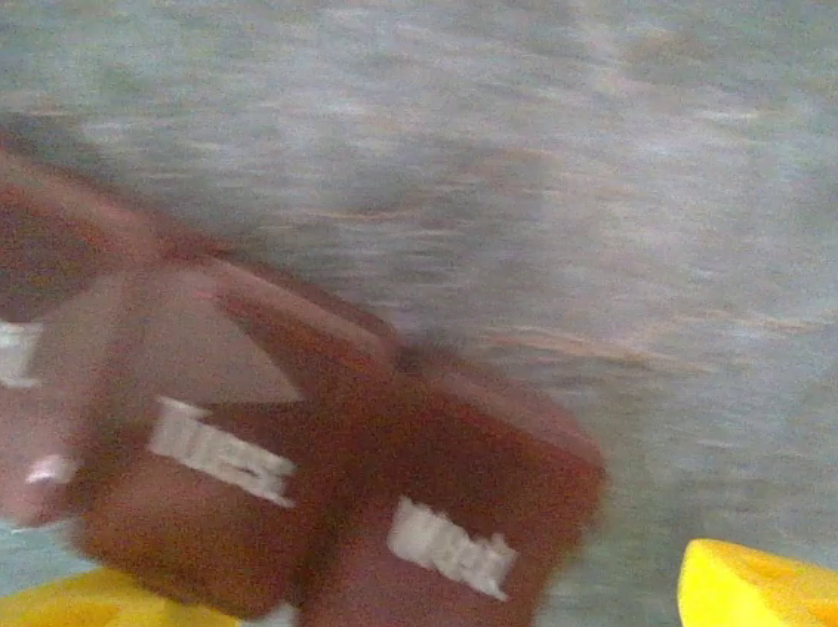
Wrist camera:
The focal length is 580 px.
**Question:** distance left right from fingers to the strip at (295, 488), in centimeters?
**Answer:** 2.0 to the left

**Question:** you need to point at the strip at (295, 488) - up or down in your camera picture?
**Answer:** up

